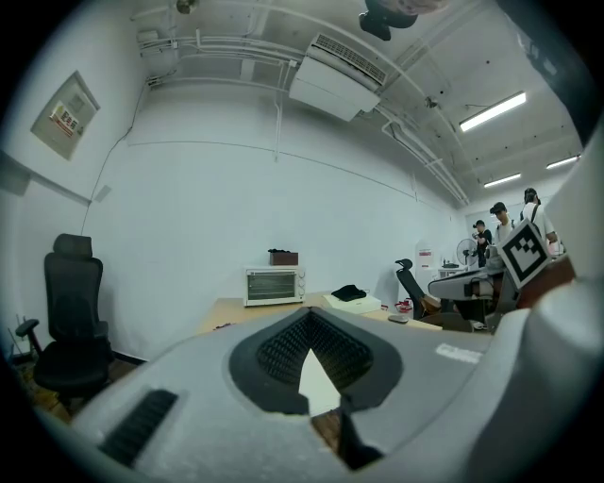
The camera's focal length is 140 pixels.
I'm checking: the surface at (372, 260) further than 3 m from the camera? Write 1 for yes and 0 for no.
0

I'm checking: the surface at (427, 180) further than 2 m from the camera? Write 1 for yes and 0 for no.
1

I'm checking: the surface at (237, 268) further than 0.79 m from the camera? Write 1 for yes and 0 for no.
1

